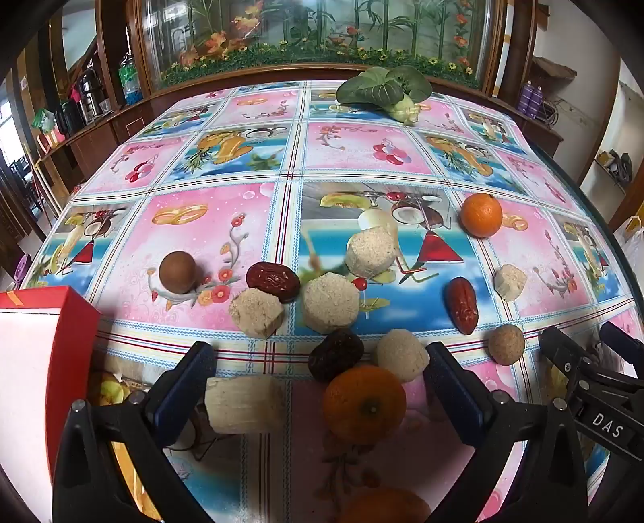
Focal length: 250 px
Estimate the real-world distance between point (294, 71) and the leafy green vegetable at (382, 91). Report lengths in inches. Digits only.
34.0
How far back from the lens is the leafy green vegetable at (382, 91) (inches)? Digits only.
10.6
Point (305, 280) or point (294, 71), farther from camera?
point (294, 71)
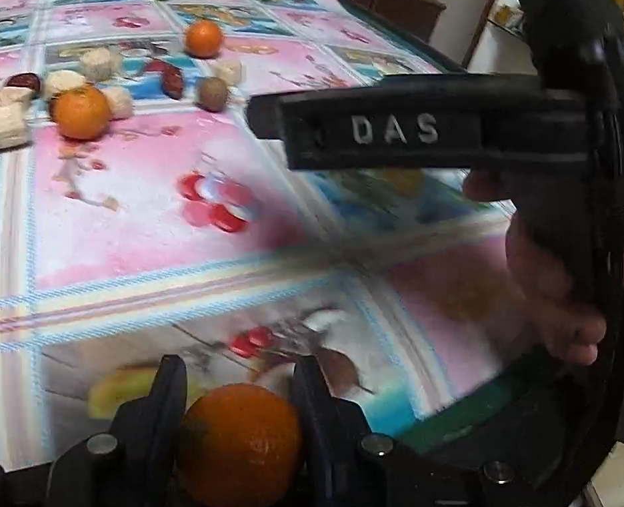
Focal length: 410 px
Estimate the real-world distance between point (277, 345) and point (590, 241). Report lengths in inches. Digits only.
4.3
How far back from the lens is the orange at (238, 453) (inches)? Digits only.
3.4
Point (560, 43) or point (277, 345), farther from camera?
point (277, 345)
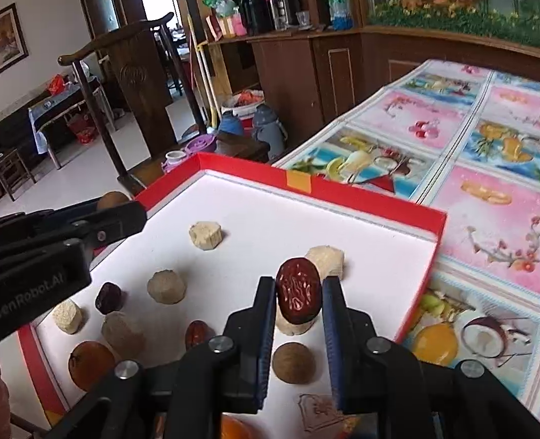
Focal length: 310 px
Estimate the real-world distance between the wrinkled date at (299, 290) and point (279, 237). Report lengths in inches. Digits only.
4.8
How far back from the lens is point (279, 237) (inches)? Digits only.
9.3
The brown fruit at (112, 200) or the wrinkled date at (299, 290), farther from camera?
brown fruit
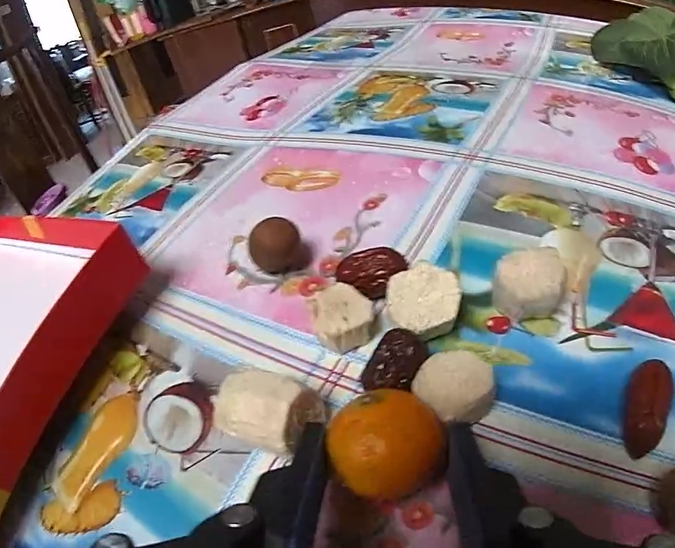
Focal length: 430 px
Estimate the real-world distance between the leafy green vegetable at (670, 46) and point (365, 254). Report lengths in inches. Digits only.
12.3
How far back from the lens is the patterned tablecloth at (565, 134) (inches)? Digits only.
9.1
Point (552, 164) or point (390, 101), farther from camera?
point (390, 101)
